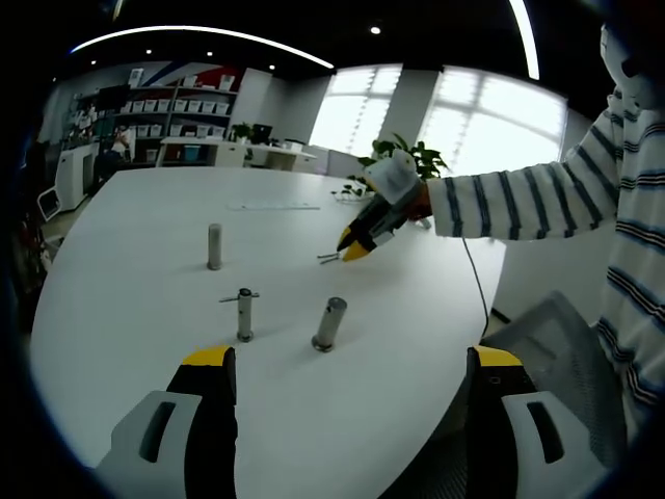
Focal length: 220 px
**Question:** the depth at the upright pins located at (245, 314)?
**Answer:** Around 19 centimetres.

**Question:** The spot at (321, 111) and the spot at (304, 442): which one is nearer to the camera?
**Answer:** The spot at (304, 442).

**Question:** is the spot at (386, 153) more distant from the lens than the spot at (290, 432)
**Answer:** Yes.

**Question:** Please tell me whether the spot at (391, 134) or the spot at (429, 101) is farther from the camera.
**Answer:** The spot at (391, 134).

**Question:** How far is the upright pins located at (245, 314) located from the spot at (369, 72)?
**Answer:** Around 425 centimetres.

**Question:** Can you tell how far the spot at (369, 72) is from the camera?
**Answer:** Around 288 centimetres.

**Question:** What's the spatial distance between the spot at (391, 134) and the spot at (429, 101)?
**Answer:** Around 75 centimetres.

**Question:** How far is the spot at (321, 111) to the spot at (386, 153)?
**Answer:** Around 378 centimetres.

